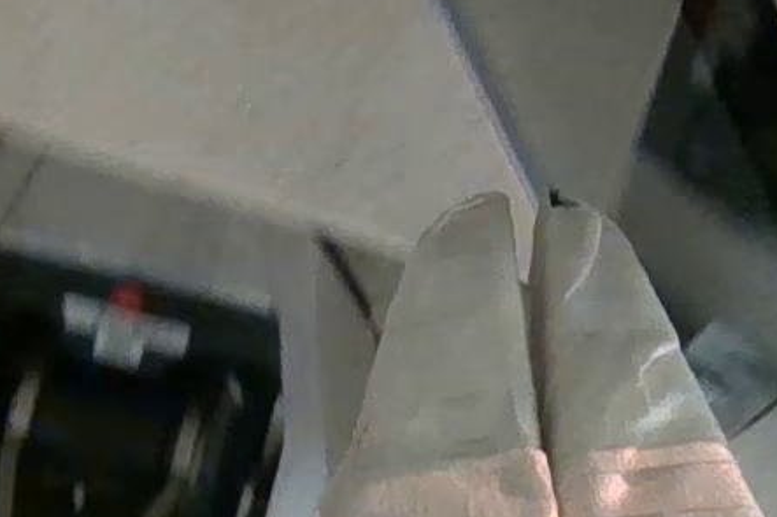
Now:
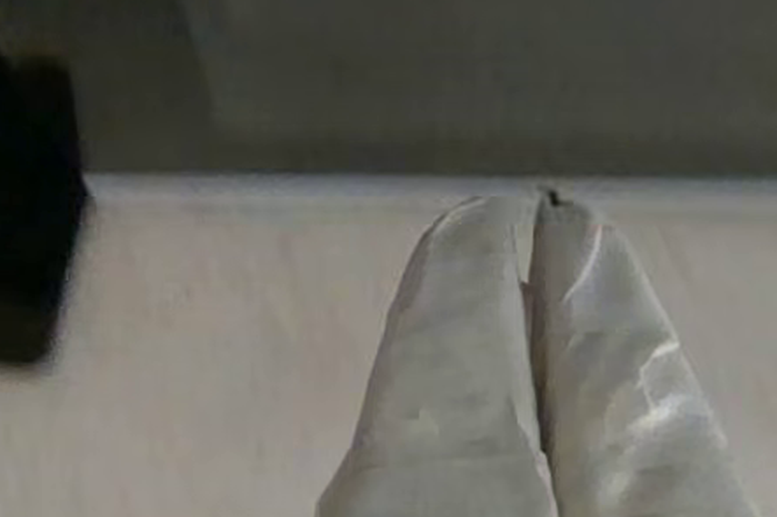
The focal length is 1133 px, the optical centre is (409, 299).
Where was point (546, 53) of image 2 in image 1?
out of view
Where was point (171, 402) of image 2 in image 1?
out of view
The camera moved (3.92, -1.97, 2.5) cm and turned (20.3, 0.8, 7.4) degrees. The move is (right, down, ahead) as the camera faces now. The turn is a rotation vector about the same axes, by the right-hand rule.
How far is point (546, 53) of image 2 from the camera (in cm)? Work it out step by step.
Same point in image 1: out of view, so can't triangulate
Estimated depth ≈ 27.6 cm
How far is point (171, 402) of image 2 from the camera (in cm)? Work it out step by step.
Same point in image 1: out of view, so can't triangulate
Estimated depth ≈ 34.5 cm
